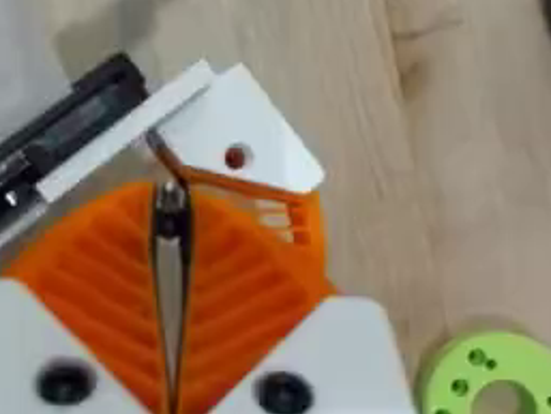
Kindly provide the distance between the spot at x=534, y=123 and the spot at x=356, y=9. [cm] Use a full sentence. Measured in 3D, the distance from the spot at x=534, y=123 to the spot at x=356, y=9 is 12.6 centimeters.
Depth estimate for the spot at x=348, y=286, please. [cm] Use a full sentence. The picture puts the spot at x=348, y=286 at a depth of 46.9 centimeters.
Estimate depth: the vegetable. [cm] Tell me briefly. I can't find the vegetable in this picture.
